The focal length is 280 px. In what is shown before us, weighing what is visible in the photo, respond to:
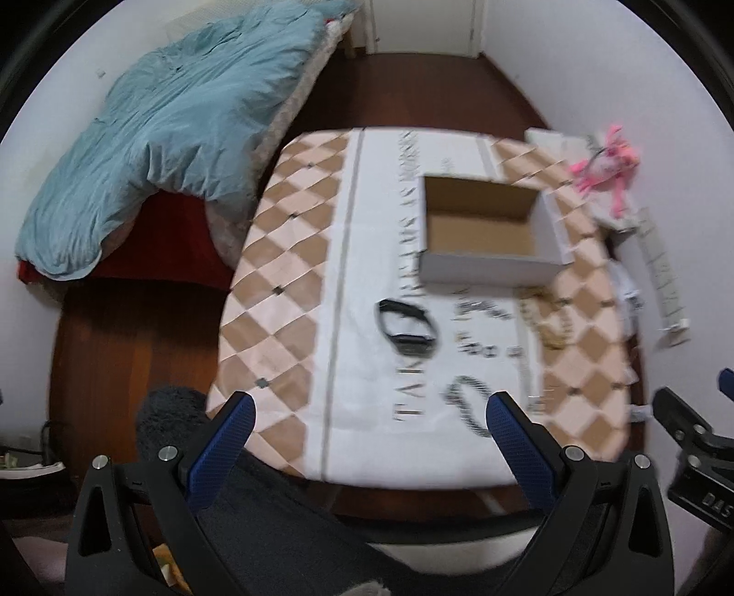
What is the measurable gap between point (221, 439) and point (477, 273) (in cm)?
30.1

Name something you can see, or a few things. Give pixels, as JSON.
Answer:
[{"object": "watch band", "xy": [408, 323]}, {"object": "teal duvet", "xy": [152, 138]}]

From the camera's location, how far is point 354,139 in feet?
1.478

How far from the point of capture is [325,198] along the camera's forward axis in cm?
40.1

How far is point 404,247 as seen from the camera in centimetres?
36.0

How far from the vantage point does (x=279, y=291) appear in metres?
0.352

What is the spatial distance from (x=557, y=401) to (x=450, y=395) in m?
0.140

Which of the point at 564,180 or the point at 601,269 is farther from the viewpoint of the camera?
the point at 564,180

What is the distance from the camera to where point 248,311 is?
1.135 ft

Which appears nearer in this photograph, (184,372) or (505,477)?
(505,477)

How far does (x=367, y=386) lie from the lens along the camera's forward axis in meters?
0.303

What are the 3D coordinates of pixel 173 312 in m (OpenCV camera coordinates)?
(-0.725, 0.004, 0.858)

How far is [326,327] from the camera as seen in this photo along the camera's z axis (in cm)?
33.0

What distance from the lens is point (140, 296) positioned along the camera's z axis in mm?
902

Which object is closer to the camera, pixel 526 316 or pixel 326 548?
pixel 326 548

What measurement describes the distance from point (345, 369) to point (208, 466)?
0.246 m

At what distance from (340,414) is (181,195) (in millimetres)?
466

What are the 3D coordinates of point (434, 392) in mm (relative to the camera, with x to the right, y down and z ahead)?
(71, 89, 295)
